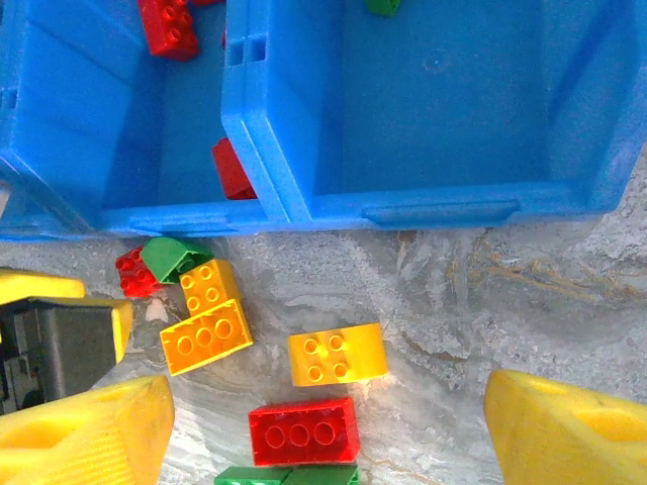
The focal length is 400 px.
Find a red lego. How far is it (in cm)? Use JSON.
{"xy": [299, 433], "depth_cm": 23.5}
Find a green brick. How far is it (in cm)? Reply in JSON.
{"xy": [167, 257], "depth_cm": 26.9}
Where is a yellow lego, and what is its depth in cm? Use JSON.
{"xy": [349, 354], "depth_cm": 23.4}
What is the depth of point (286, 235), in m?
0.278
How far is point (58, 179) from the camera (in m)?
0.235
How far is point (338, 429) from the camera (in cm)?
22.7
